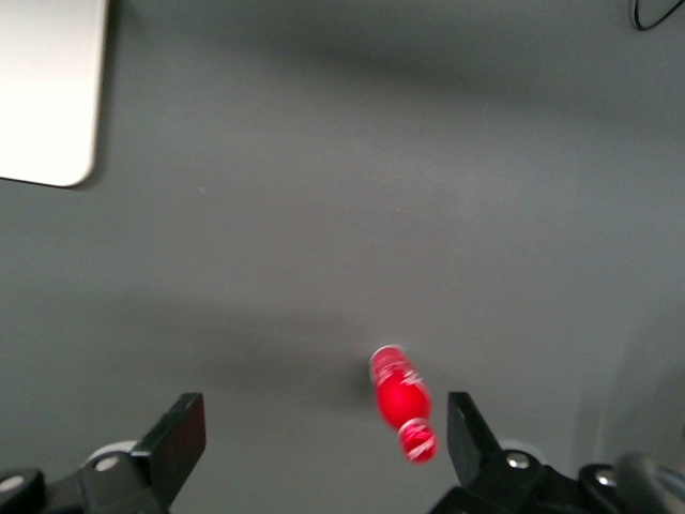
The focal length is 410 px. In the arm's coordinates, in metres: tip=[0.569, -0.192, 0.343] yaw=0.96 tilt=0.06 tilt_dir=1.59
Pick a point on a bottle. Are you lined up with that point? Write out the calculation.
Bottle: at (402, 395)
Where the gripper would land: (327, 275)
Offset right in the picture ≈ 0.069 m
Offset up in the picture ≈ -0.098 m
Picture right, in the arm's axes = (cos(yaw), sin(yaw)) = (cos(0.96), sin(0.96)) = (0.574, 0.819)
Picture up, in the arm's axes = (-sin(yaw), cos(yaw)) = (-0.819, 0.574)
Move = offset right × picture right + offset up × picture up = 0.069 × (0.574, 0.819) + (-0.098) × (-0.819, 0.574) = (0.120, 0.000) m
Target = tip + move = (0.569, -0.192) + (0.120, 0.000) = (0.689, -0.192) m
Length of the move = √(0.120² + 0.000²) = 0.120 m
Lined up (within 0.02 m)? 0.120 ≥ 0.02, so no
